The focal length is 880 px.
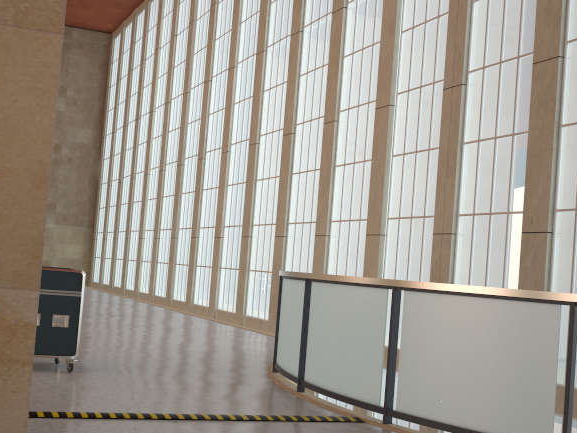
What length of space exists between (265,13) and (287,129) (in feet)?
18.6

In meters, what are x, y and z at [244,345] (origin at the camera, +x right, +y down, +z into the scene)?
(-1.01, 2.96, 20.24)

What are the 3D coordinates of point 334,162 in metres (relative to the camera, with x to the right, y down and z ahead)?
(1.39, -1.63, 26.90)

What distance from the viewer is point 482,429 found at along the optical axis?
9573 mm

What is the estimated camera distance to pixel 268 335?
78.7 feet

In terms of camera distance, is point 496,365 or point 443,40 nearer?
point 496,365

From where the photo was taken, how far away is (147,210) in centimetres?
4792

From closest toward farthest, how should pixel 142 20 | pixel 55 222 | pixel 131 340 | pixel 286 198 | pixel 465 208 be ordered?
pixel 131 340 → pixel 465 208 → pixel 286 198 → pixel 142 20 → pixel 55 222

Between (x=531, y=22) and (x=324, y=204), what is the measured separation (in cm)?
981

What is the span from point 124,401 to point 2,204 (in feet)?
15.3

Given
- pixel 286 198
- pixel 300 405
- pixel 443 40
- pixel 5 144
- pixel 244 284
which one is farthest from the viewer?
pixel 244 284

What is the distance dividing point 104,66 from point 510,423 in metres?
55.6

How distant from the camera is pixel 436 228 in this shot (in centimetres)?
2121

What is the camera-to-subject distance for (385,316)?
1094cm

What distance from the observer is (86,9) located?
55935 millimetres

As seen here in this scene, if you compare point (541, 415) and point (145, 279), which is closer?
point (541, 415)

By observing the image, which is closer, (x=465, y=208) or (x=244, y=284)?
(x=465, y=208)

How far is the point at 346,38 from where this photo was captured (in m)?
27.1

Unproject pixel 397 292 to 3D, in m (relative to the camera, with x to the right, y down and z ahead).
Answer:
(1.32, 0.93, 10.81)

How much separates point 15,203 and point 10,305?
2.64 ft

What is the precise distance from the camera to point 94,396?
11.1m

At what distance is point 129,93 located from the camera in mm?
54475

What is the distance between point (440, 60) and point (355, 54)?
4.80m
